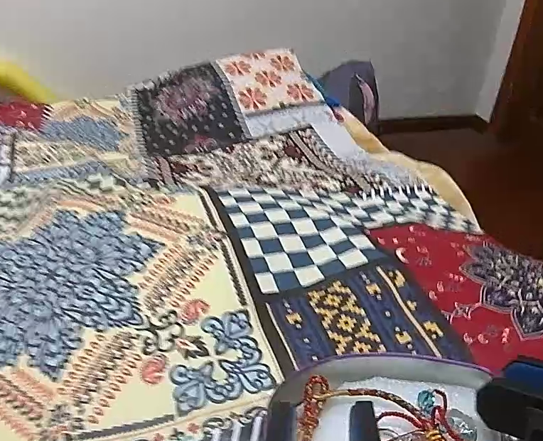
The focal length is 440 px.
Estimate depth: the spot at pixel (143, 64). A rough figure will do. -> around 124 cm
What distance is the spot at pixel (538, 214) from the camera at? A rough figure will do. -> around 149 cm
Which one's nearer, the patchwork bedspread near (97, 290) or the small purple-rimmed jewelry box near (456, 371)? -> the small purple-rimmed jewelry box
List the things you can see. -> Patterned bedspread, open container, braided cords, beads, dark bag-like object, wall, wooden floor
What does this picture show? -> A bed covered with a colorful patterned patchwork spread, with an open container of braided cords and beads near the camera.
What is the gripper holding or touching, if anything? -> Nothing clearly; it is over the open container
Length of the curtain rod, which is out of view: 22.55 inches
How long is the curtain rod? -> The curtain rod is 22.55 inches long.
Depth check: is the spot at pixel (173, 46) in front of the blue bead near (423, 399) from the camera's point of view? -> no
